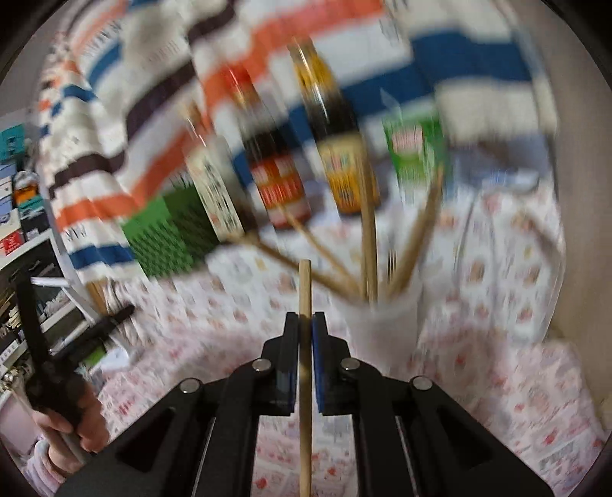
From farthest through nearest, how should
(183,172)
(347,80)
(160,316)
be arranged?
(160,316), (183,172), (347,80)

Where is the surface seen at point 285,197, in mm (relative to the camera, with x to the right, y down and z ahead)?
(-26, -84, 318)

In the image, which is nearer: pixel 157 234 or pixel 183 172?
pixel 157 234

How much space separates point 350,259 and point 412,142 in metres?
0.162

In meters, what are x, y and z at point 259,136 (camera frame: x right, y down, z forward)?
(-0.063, -0.170, 0.292)

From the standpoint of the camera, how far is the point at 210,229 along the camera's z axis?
393 millimetres

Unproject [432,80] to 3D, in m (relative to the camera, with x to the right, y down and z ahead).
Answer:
(0.120, -0.166, 0.147)

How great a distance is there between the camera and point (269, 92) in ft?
0.901

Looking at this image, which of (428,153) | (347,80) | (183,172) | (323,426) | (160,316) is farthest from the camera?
(160,316)

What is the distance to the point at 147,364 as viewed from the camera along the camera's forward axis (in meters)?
0.375

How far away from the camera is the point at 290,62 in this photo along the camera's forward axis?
0.754 ft

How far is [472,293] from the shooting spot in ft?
0.851

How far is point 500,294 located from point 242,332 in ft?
1.401

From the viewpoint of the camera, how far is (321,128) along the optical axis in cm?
24.7

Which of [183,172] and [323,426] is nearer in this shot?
[323,426]

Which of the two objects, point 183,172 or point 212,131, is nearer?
point 212,131

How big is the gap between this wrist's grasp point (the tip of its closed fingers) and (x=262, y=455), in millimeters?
179

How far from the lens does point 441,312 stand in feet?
0.936

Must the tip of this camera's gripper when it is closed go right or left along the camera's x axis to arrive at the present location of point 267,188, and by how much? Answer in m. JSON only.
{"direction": "left", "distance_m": 0.053}

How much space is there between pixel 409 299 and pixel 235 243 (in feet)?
0.918

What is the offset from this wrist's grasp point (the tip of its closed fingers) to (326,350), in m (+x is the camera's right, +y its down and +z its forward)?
(0.008, 0.001, -0.039)

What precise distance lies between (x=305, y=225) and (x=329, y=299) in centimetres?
11.3

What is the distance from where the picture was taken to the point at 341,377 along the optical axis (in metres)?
0.076

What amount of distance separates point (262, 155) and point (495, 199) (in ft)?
1.014

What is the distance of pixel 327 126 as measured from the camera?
0.801 feet

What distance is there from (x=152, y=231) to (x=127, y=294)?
349mm

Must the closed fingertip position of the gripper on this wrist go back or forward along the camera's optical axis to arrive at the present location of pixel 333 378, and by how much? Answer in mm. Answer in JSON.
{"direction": "back", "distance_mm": 53}
